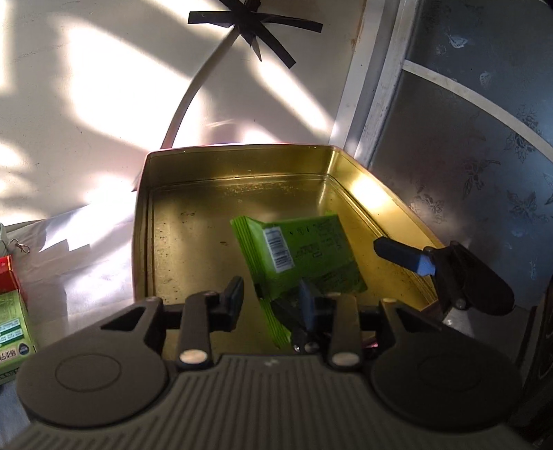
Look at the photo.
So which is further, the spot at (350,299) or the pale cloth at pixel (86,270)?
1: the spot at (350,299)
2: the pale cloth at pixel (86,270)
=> 2
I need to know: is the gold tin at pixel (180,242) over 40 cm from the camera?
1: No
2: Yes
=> 1
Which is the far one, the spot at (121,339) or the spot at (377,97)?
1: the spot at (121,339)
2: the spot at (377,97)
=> 2
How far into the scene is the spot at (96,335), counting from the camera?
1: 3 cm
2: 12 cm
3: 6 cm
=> 3
